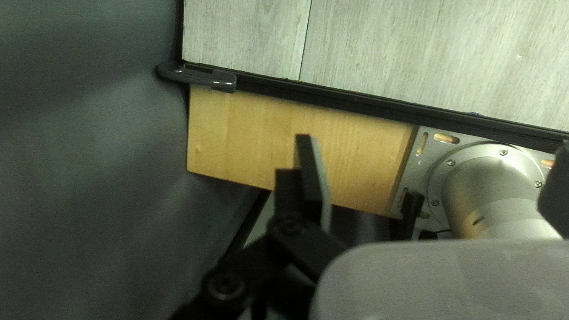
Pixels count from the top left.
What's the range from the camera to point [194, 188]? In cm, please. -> 61.4 cm.
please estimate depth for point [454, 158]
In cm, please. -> 48.9 cm.
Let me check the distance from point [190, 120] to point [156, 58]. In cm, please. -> 10.5 cm.
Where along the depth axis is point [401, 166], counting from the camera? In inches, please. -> 20.3 in.
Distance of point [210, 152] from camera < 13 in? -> No.
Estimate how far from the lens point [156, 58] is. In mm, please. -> 482 mm.
